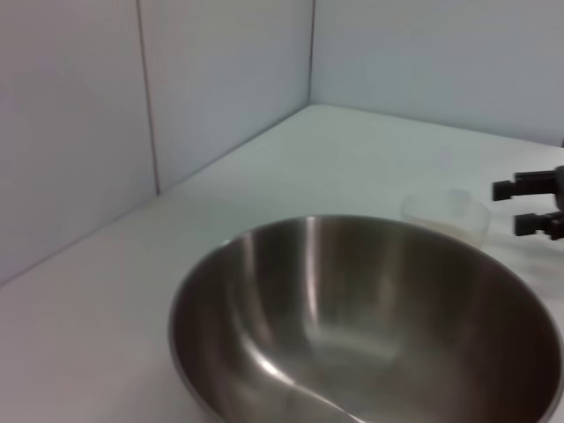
Relative to the camera, pixel (477, 138) sits at a depth of 77.9cm.
In camera coordinates, pixel (269, 70) has a depth of 76.8cm.
When pixel (140, 196) and pixel (77, 306) are compared by camera distance, the farther is pixel (140, 196).
